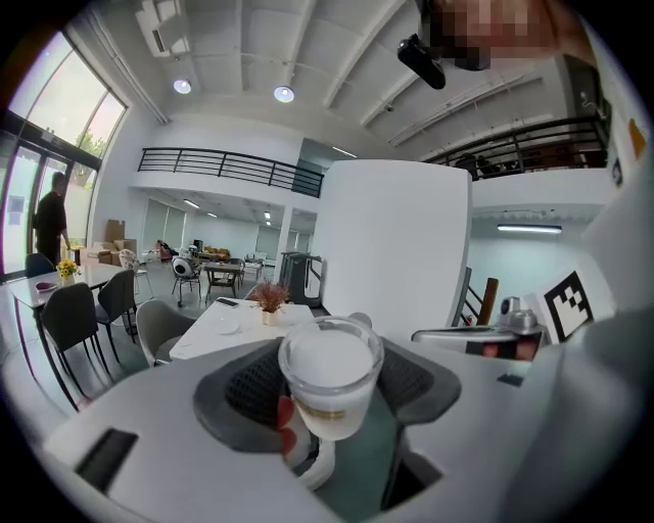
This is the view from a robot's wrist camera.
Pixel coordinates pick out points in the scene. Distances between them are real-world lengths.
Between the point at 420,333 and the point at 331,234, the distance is 308.3 cm.
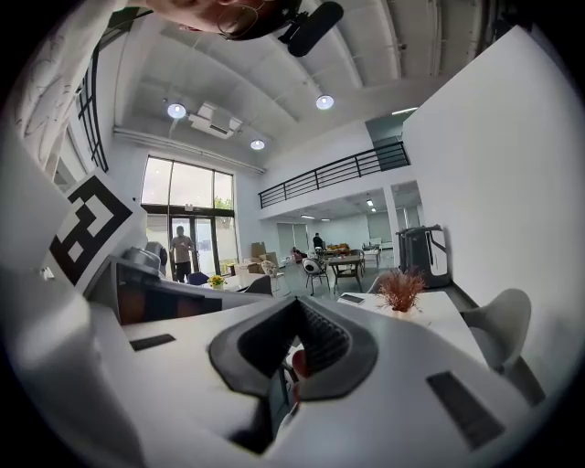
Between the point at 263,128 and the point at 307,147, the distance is 193.7 cm.
